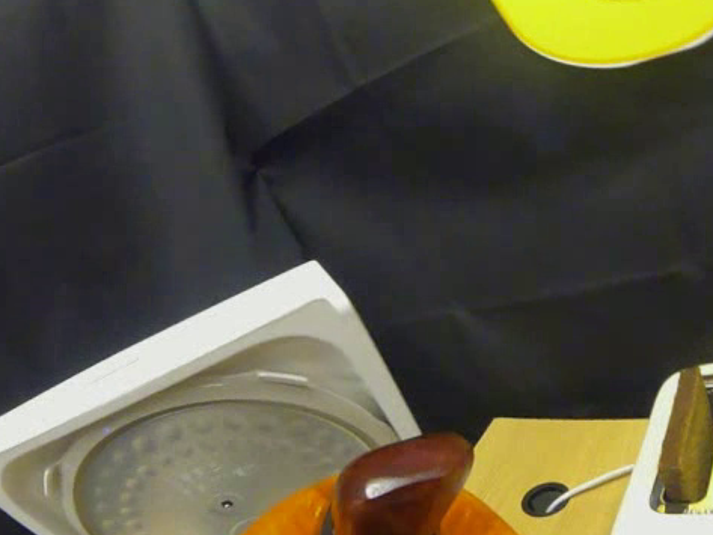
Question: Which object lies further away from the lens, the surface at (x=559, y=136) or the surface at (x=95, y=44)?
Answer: surface at (x=95, y=44)

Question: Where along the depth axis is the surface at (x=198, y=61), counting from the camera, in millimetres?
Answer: 633

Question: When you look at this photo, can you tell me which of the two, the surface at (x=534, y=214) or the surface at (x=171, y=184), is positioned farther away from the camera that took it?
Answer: surface at (x=171, y=184)

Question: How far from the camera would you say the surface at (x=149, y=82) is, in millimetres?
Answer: 653

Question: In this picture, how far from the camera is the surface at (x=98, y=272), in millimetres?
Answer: 764

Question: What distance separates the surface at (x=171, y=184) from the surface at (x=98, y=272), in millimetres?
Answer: 239

